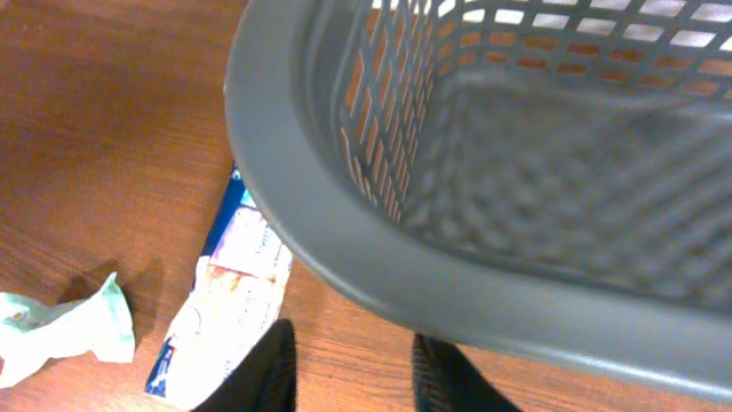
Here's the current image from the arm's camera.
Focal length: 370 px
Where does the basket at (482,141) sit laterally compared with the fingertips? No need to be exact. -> 11 cm right
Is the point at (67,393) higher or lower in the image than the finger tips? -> lower
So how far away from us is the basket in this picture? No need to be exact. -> ~36 cm
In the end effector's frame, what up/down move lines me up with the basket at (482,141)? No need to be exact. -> 3 cm down
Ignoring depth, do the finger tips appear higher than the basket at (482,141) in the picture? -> no
